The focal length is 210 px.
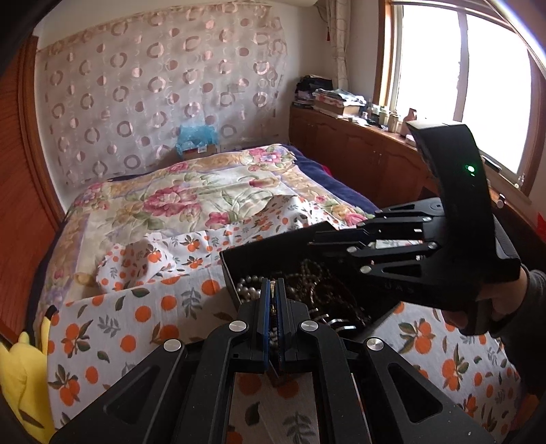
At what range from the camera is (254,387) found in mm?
148

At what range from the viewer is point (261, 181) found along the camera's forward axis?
1.023 meters

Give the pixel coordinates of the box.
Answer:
(229, 270)

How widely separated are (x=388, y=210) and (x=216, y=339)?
0.186 metres

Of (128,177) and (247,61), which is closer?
(128,177)

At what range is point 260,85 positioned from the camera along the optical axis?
1604 millimetres

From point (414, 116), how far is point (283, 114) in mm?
1288

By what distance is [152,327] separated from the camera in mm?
180

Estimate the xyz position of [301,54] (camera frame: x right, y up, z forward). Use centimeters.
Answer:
(29.4, 180.1, 154.3)

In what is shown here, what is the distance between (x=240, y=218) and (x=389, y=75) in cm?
185.8

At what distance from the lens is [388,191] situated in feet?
4.219

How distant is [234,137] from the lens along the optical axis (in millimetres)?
1840

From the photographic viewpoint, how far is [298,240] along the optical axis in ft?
0.752

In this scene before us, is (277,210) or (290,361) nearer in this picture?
(290,361)

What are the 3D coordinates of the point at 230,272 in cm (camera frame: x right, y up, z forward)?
(-4.3, -4.0, 20.9)

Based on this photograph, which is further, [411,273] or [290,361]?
[411,273]

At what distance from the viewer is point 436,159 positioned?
0.074 m

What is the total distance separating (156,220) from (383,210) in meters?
0.816
